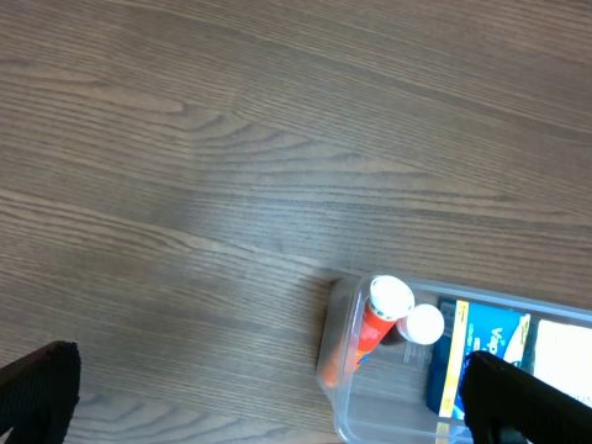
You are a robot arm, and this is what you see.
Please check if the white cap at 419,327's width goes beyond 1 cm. Yes
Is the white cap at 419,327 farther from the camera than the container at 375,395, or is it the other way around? The container
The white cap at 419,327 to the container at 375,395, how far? 0.147 m
